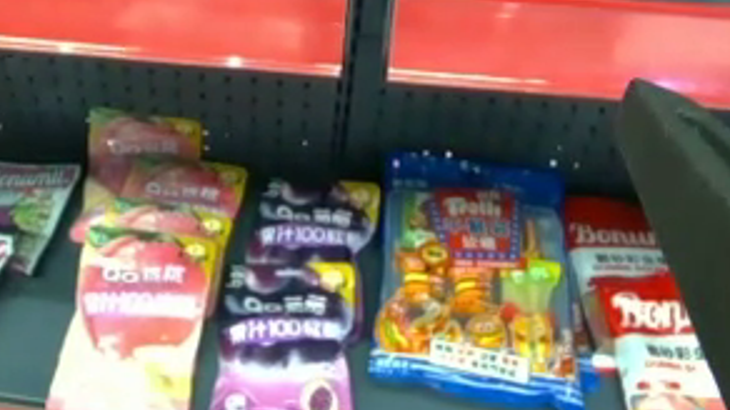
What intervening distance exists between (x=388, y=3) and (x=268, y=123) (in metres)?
0.474

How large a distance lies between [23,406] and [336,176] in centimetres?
36.8

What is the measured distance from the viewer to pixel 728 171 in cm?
11.5

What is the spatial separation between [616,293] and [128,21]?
517mm

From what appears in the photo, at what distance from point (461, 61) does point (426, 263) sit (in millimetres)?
394

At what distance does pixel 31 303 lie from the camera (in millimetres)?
674

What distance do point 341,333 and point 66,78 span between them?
1.164 feet

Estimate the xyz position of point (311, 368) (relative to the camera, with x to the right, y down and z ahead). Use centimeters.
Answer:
(-4.5, 12.9, 64.9)

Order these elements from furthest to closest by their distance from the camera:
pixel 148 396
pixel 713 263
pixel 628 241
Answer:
1. pixel 628 241
2. pixel 148 396
3. pixel 713 263

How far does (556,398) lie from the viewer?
65.2 cm

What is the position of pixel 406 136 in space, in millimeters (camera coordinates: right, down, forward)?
(36, -66, 793)

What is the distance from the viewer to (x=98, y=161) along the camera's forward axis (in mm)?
784

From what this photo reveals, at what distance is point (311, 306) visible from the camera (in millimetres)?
691

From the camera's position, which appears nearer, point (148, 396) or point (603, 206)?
point (148, 396)

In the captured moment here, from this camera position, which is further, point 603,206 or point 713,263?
point 603,206

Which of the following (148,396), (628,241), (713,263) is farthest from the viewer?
(628,241)

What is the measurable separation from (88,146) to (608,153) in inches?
20.00

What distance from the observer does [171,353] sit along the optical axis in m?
0.642

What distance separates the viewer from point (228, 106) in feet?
2.519

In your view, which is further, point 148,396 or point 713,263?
point 148,396

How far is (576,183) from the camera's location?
2.747 feet

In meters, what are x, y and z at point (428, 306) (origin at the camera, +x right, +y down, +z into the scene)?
(0.048, 0.082, 0.681)

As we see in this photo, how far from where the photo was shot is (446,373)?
2.127 feet
